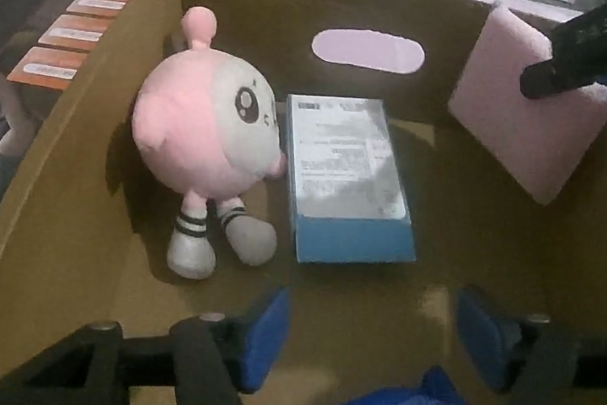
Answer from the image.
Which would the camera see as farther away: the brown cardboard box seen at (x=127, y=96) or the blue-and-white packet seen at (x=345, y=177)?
blue-and-white packet
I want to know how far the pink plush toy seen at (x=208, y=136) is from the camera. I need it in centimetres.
24.6
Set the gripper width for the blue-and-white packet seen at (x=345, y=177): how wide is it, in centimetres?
7.1
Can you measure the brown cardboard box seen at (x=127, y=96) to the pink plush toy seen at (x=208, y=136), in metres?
0.054
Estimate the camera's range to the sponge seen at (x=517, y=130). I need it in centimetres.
28.0
